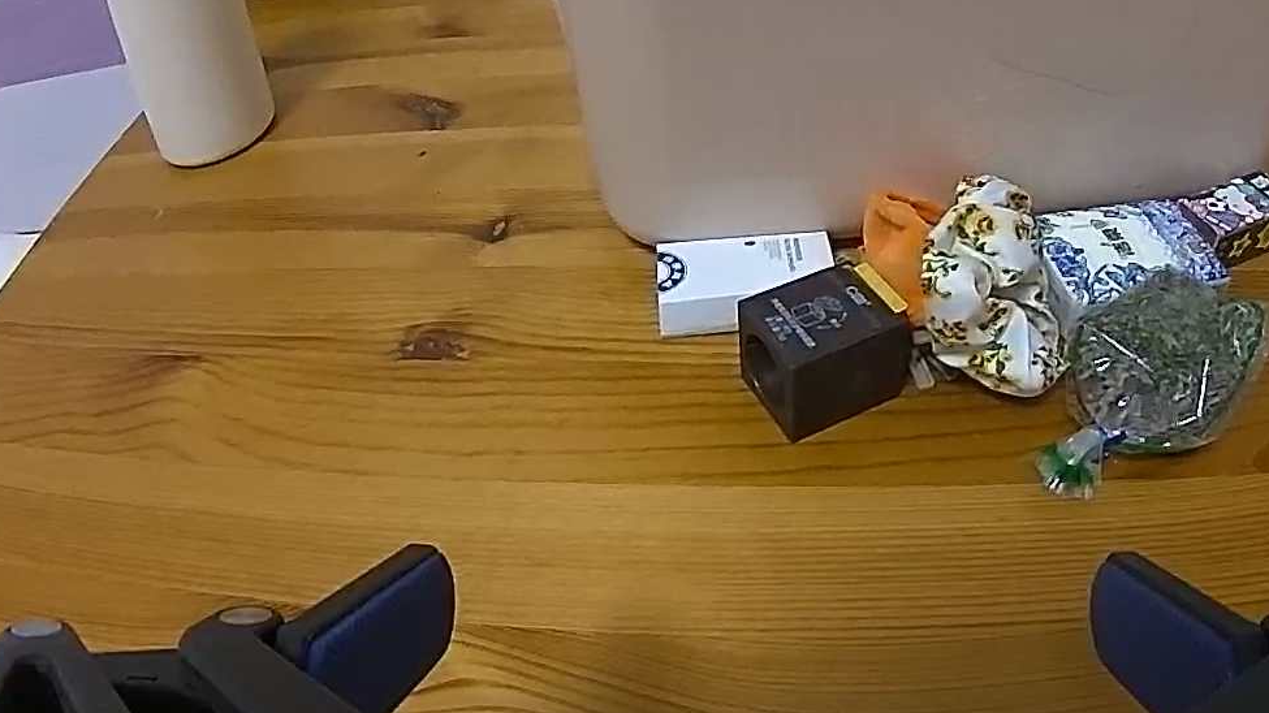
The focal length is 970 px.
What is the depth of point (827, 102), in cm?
28.9
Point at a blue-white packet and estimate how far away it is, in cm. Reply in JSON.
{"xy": [1121, 251], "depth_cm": 30.7}
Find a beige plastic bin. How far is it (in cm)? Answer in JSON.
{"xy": [932, 50], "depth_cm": 27.9}
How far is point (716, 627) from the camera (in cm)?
23.5
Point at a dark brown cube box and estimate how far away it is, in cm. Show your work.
Location: (824, 358)
Opposite edges: (743, 380), (909, 318)
Size in pixels = √((909 − 743)² + (380 − 318)²) = 177 px
Actual size ≈ 5.2 cm
Depth = focal length × actual size ÷ size in pixels = 970 × 5.2 ÷ 177 = 28.5 cm
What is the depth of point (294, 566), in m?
0.245
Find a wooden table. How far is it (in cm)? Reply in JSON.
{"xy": [255, 414], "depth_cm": 28.7}
